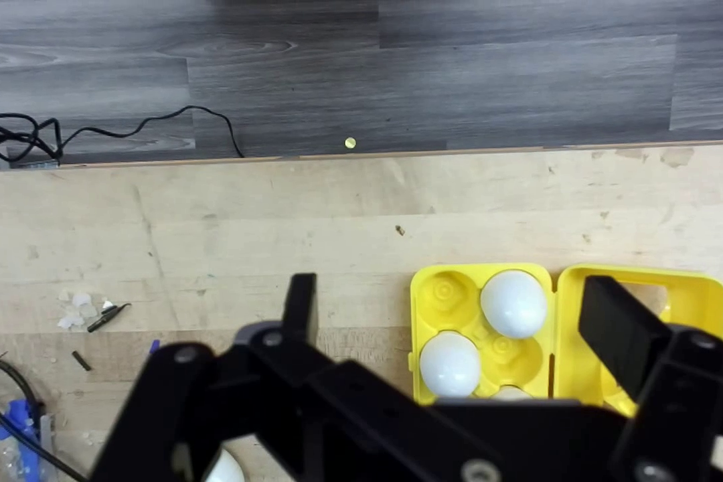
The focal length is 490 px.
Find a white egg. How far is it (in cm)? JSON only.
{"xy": [515, 304], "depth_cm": 33.8}
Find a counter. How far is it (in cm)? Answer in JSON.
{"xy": [195, 235], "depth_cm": 39.3}
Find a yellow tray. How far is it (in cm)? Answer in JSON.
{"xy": [511, 358], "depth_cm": 38.1}
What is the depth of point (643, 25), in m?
1.202
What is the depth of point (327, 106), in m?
1.277
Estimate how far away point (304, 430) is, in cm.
9.8
